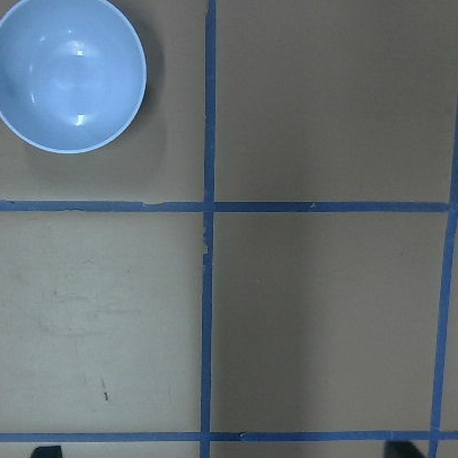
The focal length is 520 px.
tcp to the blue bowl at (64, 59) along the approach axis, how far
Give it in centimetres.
34.5 centimetres
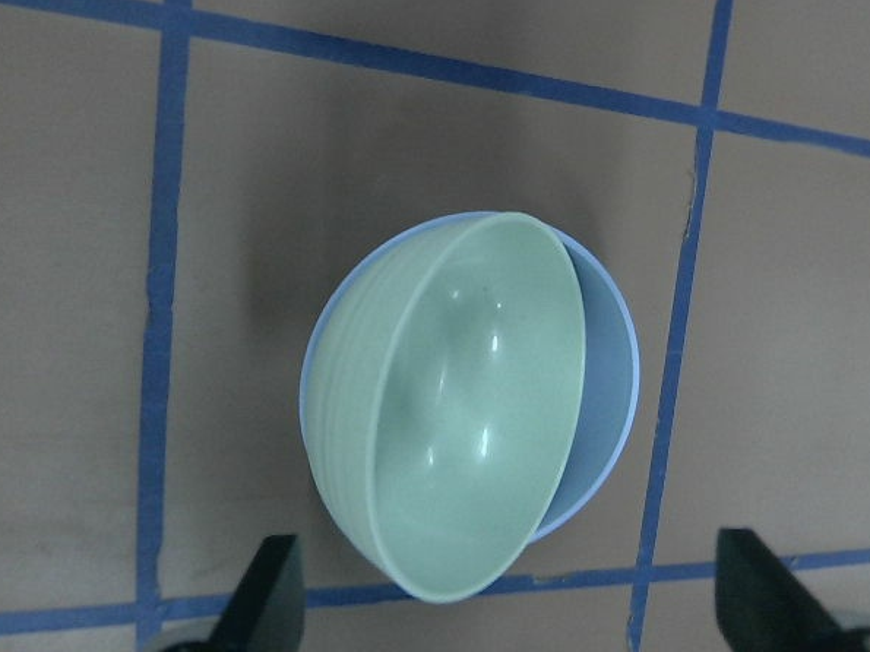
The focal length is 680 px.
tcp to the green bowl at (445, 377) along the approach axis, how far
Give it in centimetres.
14.1 centimetres
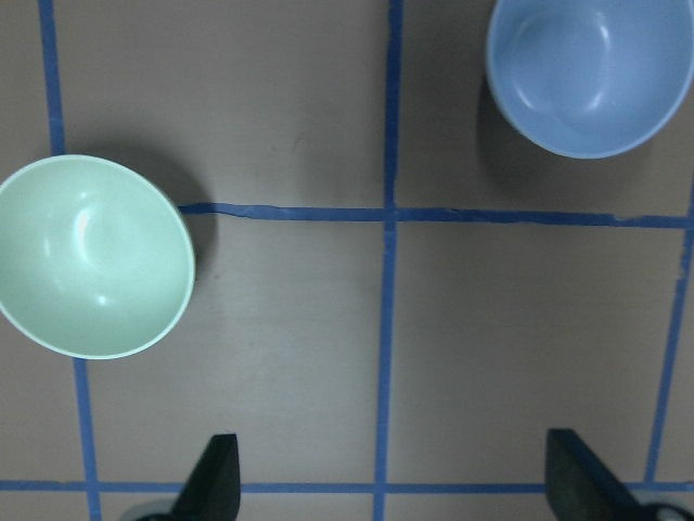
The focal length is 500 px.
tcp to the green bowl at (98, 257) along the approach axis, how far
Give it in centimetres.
21.5 centimetres
